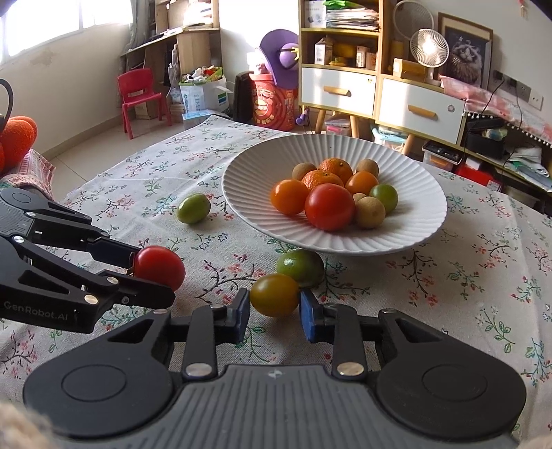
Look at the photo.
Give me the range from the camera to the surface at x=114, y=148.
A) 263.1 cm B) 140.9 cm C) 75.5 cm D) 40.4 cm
B
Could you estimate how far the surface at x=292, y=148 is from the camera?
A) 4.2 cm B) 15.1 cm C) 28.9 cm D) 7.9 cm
C
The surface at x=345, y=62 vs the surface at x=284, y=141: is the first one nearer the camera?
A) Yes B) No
B
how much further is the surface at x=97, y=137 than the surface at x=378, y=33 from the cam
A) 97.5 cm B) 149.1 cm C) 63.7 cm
A
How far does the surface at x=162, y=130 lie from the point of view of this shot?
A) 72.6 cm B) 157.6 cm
B
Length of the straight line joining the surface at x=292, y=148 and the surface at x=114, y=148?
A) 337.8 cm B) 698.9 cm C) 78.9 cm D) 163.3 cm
D
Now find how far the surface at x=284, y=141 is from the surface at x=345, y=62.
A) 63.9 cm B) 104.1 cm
B
